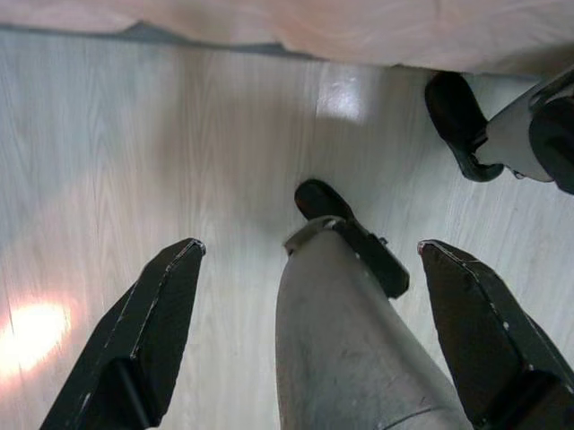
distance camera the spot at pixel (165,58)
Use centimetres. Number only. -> 53.8
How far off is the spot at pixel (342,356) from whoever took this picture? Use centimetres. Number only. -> 13.5
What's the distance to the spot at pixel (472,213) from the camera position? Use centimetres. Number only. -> 64.5
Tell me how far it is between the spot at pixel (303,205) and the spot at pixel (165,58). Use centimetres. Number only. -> 30.3
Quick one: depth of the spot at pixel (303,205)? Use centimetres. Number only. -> 58.3
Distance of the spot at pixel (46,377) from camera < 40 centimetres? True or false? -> false
